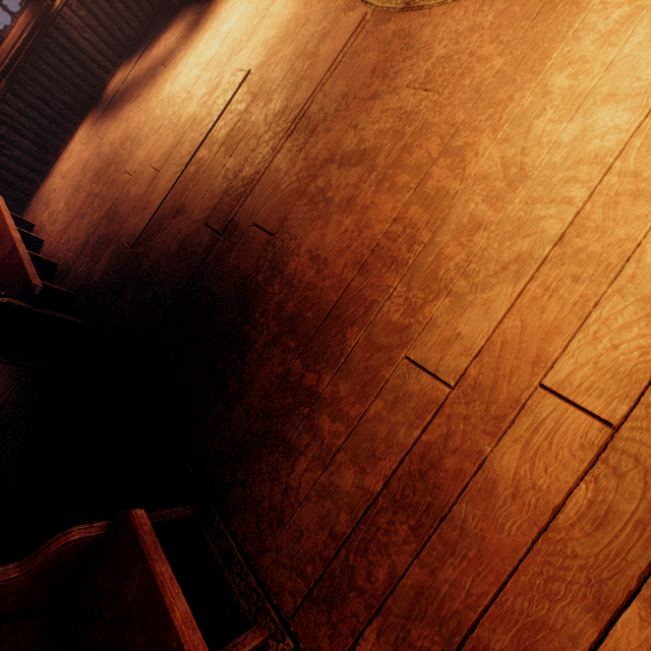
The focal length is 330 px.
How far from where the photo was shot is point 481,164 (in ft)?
5.32

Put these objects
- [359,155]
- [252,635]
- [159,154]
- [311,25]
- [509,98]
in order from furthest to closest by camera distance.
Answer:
[159,154] → [311,25] → [359,155] → [509,98] → [252,635]

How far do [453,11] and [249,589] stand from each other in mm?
3421

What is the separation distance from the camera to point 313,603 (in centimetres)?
136

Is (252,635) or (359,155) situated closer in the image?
(252,635)

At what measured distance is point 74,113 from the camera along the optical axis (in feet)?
16.3

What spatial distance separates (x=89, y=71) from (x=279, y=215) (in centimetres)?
514

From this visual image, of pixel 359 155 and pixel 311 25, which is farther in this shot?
pixel 311 25

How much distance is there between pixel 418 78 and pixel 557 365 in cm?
187

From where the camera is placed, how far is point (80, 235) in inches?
147

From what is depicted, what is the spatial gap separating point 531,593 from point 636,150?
5.61 feet

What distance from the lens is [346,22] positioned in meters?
2.51

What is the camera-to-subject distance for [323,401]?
1.63m

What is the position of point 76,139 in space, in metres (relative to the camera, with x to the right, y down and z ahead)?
(-3.77, -2.81, 4.93)

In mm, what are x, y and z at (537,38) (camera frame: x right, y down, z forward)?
(1105, -1497, 1695)

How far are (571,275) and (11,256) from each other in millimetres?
4270

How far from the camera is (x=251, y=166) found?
2541 mm

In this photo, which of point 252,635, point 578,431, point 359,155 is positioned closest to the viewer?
point 578,431

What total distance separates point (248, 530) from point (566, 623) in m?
1.28

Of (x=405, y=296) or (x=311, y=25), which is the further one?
(x=311, y=25)

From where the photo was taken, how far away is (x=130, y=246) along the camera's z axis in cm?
306

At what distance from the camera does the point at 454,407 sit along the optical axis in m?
1.34

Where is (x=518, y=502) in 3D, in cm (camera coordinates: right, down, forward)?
(68, 63, 115)
